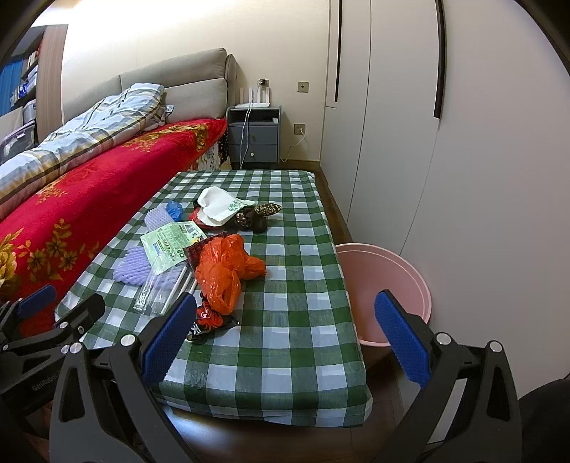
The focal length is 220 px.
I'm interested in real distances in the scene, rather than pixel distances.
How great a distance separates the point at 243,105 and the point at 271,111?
0.265 meters

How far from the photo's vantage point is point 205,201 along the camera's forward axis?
1.364ft

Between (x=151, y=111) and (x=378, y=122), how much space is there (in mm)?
1193

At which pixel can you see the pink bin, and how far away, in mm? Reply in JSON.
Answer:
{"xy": [392, 281], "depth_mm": 443}

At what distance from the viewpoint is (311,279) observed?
33.2cm

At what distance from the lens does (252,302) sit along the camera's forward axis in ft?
0.948

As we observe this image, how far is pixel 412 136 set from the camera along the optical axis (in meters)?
0.410

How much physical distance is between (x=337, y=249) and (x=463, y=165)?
0.309 m

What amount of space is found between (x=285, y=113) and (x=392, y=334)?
1707mm

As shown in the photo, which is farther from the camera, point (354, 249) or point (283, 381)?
point (354, 249)

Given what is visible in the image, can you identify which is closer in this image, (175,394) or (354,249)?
(175,394)

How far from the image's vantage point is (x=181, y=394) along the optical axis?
176 millimetres

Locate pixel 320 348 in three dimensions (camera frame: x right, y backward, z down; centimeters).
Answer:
(4.3, -23.4, 13.7)

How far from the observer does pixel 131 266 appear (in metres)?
0.305

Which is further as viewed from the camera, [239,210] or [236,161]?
[236,161]

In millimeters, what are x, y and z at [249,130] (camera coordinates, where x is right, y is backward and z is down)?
(-216, -1237, -646)

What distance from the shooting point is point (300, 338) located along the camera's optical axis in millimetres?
247

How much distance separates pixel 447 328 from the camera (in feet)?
0.917
